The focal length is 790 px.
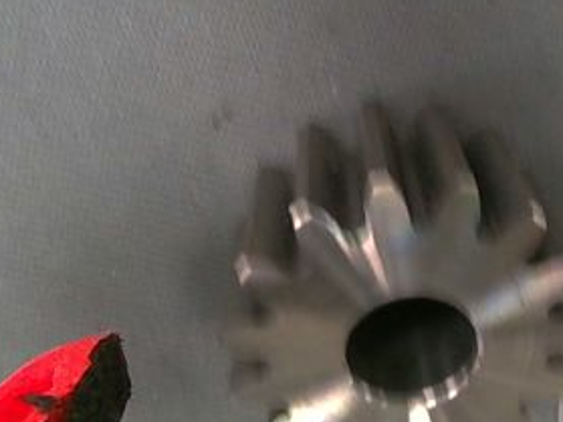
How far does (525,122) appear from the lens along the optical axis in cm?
10.3

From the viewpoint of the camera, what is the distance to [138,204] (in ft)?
0.365

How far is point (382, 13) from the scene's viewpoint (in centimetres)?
9.7

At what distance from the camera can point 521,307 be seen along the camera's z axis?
0.287ft

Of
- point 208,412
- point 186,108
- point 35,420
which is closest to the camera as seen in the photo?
point 35,420

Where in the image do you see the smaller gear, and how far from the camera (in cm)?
(404,332), 9.6 cm

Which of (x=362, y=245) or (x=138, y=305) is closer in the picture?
(x=362, y=245)

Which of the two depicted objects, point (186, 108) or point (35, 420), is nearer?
point (35, 420)

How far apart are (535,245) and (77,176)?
2.37 inches

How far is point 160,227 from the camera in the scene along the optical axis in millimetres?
113

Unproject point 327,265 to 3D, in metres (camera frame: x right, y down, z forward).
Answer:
(0.005, 0.006, 0.086)

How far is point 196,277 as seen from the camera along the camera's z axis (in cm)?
11.7

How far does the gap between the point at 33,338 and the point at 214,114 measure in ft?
0.145

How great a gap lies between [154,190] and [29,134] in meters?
0.017

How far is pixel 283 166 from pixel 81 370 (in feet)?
0.116

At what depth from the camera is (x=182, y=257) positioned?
115 mm

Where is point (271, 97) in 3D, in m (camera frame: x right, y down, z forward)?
(-0.001, -0.015, 0.103)

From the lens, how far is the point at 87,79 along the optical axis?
10.3cm
